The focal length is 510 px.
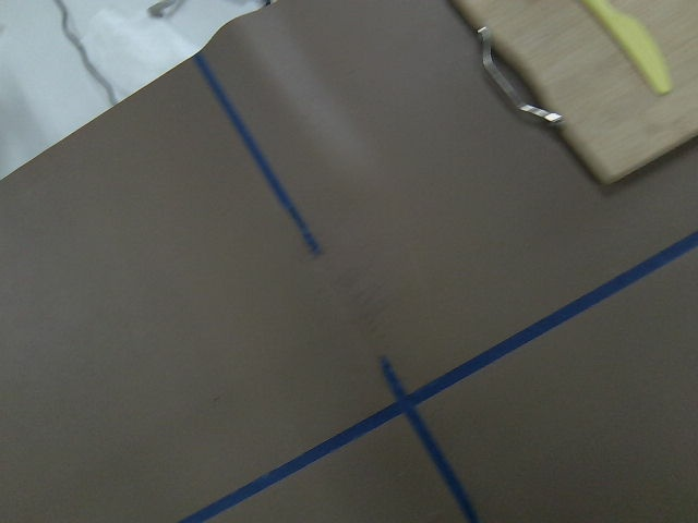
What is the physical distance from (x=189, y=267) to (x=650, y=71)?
42.6 centimetres

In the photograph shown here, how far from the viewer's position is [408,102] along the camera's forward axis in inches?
18.03

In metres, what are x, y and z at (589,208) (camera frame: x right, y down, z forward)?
(0.195, -0.045, 0.412)

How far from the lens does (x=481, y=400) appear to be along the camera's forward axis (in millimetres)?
398

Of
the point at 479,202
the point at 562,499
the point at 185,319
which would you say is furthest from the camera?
the point at 185,319

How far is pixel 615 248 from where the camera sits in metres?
0.402

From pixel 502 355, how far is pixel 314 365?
153 millimetres

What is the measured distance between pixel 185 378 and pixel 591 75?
0.430 meters

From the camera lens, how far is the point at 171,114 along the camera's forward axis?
1.647 feet

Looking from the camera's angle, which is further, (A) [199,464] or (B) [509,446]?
(A) [199,464]

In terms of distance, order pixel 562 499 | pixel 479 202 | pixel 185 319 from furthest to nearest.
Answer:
pixel 185 319, pixel 479 202, pixel 562 499

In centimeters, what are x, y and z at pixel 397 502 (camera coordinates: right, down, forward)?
(3.7, 18.6, 39.5)

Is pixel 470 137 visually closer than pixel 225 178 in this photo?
Yes

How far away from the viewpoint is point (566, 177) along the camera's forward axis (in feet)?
1.372

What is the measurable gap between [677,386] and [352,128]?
0.335 meters

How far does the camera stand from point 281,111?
480mm

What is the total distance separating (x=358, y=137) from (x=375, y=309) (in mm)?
158

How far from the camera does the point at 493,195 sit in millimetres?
428

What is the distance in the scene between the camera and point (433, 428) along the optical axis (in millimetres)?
400

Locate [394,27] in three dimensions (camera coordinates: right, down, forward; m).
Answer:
(0.042, -0.222, 0.476)

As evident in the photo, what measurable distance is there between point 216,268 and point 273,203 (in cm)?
7.9

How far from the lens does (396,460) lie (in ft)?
1.315

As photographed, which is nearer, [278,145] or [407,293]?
[407,293]
